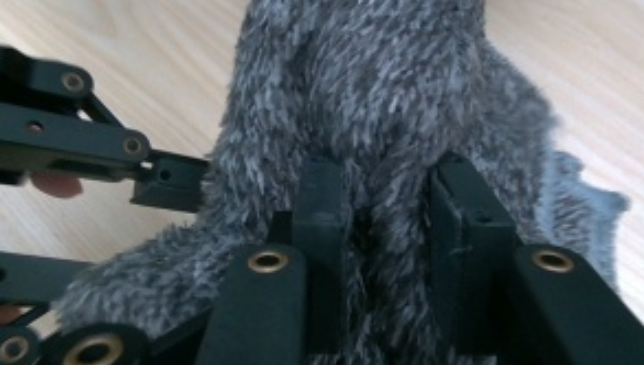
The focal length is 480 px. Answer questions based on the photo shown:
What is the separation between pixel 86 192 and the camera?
0.246m

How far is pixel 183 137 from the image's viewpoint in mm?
258

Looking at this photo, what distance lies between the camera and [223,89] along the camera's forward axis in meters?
0.269

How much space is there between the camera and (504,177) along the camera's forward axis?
9.6 centimetres

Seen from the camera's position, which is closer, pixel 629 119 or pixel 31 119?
pixel 31 119

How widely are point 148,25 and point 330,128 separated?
0.797ft

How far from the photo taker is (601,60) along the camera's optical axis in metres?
0.275

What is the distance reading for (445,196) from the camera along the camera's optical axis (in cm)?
7.5

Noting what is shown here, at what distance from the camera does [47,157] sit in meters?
0.130

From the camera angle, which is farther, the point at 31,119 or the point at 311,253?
the point at 31,119

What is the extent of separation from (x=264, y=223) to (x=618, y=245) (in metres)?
0.217

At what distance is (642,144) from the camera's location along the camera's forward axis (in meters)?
0.254

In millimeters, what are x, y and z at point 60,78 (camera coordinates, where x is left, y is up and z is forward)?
(72, 29, 132)

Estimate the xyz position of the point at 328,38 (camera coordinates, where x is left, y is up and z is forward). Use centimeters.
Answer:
(-0.1, 2.7, 8.7)

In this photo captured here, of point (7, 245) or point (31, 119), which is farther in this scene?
point (7, 245)

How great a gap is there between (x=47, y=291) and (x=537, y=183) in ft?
0.386

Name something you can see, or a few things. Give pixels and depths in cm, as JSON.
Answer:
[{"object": "grey furry cloth", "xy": [372, 56], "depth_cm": 8.4}]

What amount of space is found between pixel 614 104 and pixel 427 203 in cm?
24.0
